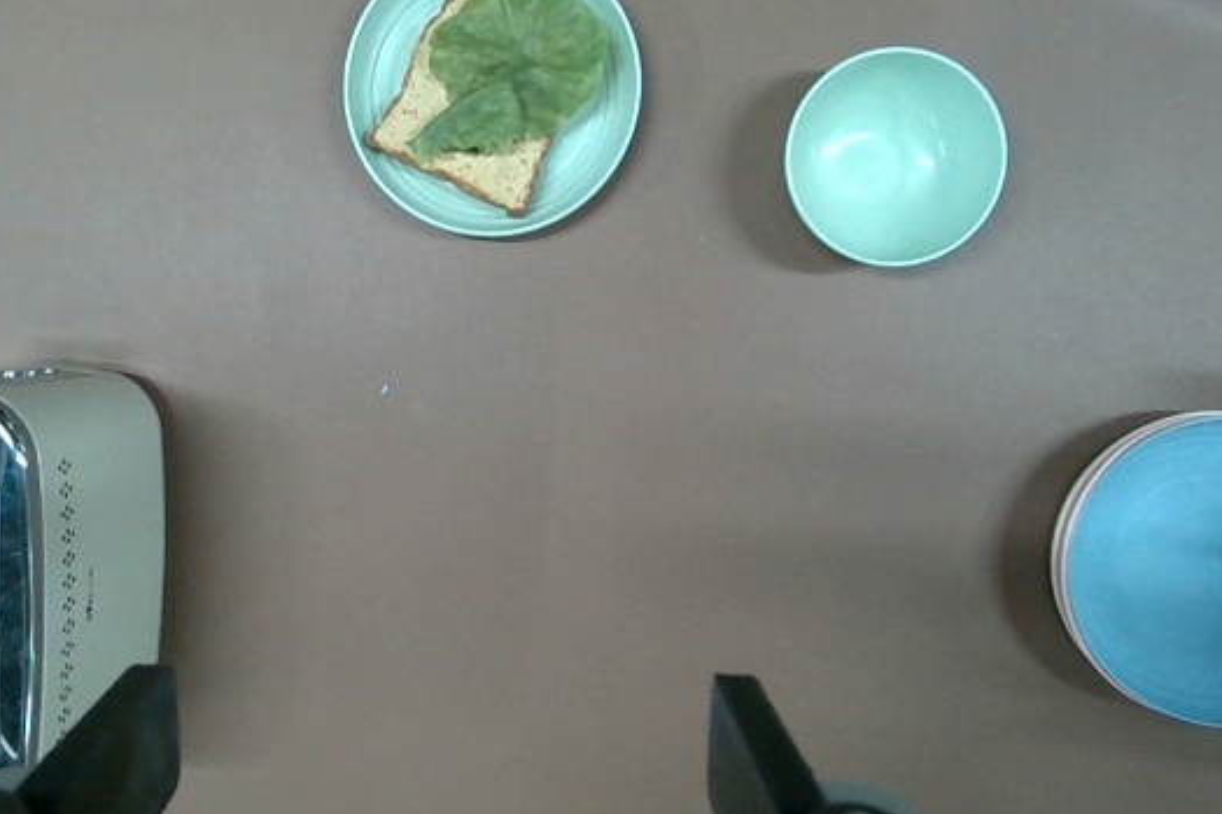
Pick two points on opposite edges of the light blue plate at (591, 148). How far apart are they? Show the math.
Real size ≈ 20.0 cm
Edges: (343, 86), (640, 86)
Size in pixels = 640 − 343 = 297 px
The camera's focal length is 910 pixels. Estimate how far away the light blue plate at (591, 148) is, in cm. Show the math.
Depth = focal length × real size / size in pixels = 910 × 20.0 / 297 = 61.3 cm
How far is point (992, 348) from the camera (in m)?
0.61
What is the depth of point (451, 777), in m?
0.65
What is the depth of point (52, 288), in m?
0.65
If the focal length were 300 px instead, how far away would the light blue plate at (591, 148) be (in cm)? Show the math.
Depth = focal length × real size / size in pixels = 300 × 20.0 / 297 = 20.2 cm
